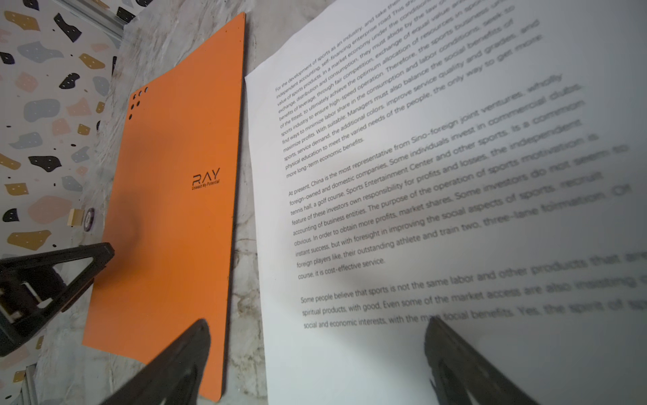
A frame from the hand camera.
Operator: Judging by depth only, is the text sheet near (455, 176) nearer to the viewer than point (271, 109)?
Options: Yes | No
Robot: Yes
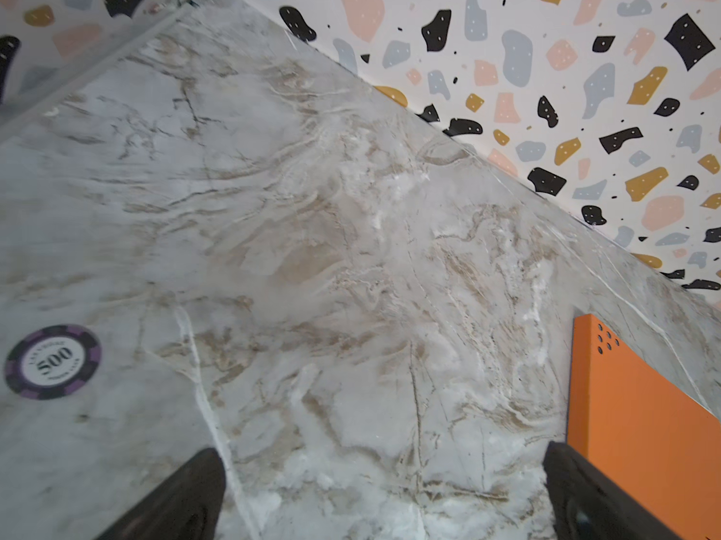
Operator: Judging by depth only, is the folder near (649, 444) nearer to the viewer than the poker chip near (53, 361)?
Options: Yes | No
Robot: No
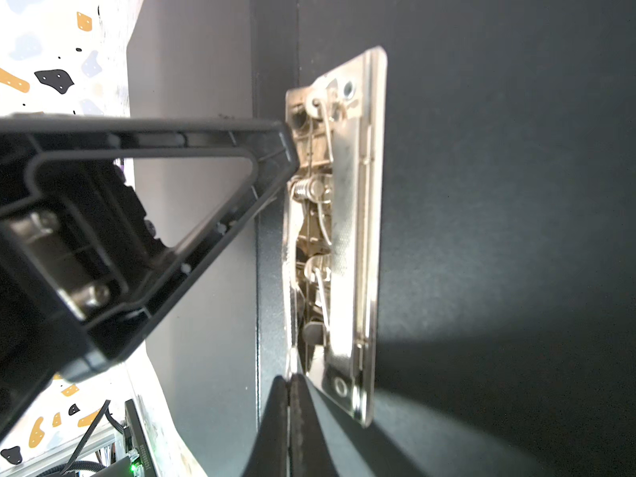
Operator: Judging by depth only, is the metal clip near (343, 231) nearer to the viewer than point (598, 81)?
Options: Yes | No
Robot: No
